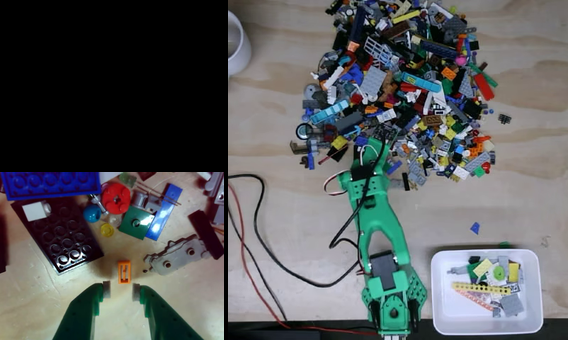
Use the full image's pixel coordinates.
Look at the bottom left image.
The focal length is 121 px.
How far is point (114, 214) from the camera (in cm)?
9.8
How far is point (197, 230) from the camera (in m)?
0.102
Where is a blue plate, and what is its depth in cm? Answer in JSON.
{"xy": [49, 184], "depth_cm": 8.5}
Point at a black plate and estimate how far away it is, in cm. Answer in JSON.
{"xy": [59, 236], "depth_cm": 10.5}
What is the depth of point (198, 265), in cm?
11.1
